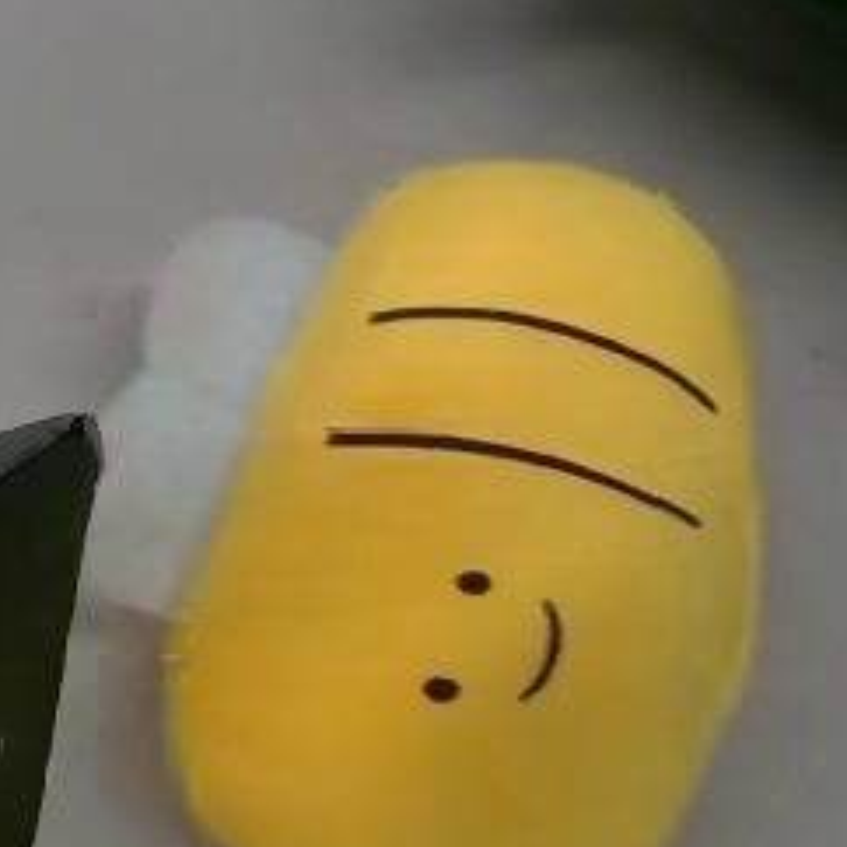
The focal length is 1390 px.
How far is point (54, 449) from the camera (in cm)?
9.3
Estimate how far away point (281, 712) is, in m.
0.143
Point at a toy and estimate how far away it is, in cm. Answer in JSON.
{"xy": [467, 554], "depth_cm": 14.5}
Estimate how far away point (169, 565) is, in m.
0.157
